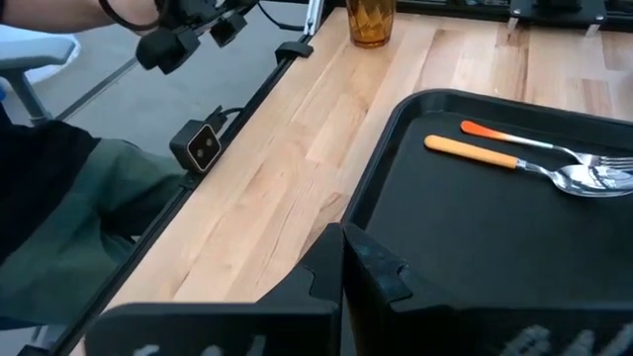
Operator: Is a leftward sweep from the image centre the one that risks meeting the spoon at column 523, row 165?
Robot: No.
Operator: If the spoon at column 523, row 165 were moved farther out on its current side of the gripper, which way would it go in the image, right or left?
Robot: Right.
